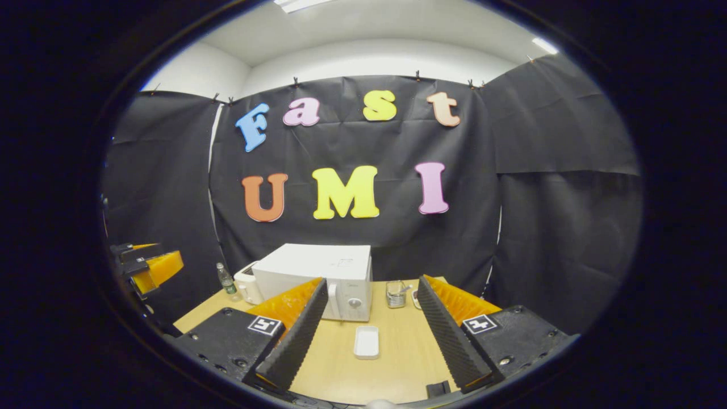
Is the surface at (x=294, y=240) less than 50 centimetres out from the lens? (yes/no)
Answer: no
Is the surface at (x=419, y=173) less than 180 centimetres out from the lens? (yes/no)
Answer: yes
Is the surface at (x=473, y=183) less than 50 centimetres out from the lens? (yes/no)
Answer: no
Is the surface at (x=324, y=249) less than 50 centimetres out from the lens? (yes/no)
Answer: no
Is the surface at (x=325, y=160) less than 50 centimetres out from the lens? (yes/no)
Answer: no
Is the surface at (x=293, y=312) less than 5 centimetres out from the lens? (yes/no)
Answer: no
